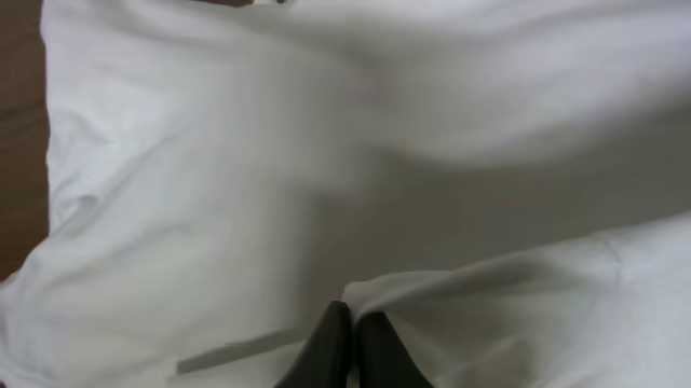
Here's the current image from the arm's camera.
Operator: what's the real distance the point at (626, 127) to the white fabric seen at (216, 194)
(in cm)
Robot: about 19.9 centimetres
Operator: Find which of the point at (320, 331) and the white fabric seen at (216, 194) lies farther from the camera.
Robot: the white fabric seen at (216, 194)
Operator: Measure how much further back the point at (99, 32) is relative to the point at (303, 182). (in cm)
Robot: about 3.4 centimetres
